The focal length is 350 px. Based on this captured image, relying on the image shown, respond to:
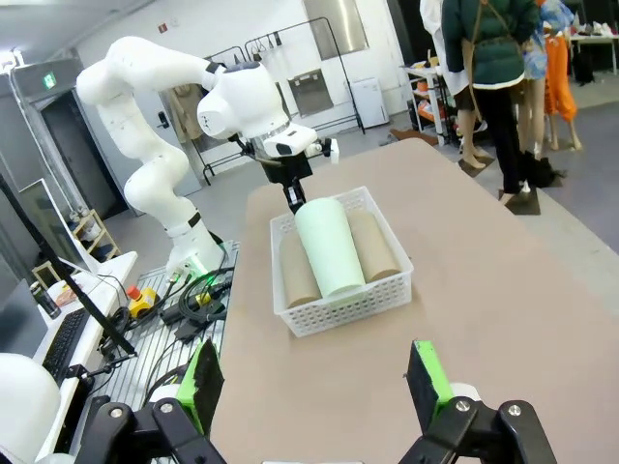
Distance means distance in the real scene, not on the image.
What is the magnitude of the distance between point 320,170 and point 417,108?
8.308ft

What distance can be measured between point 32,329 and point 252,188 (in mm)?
2684

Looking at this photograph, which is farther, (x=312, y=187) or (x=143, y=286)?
(x=143, y=286)

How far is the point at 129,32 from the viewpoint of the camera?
3204 millimetres

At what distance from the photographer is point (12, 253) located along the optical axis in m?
2.142

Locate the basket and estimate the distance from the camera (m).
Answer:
(348, 304), 0.506 m

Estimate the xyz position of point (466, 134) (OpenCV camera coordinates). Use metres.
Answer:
(1.127, -0.792, 2.285)

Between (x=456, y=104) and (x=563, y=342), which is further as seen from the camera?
(x=456, y=104)

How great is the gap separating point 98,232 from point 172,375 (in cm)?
291.5

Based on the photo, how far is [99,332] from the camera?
0.913 meters

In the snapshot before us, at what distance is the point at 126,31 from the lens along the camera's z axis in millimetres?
3191

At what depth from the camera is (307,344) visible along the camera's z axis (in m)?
0.526

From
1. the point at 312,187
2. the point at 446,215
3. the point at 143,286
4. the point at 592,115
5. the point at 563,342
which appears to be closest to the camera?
the point at 563,342

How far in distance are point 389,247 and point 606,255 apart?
1.600 m

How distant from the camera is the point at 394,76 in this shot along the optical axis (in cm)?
376.5

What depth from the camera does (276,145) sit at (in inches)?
22.64

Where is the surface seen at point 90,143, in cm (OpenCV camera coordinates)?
(-308.2, -141.0, 409.2)

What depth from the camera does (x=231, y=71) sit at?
527 mm
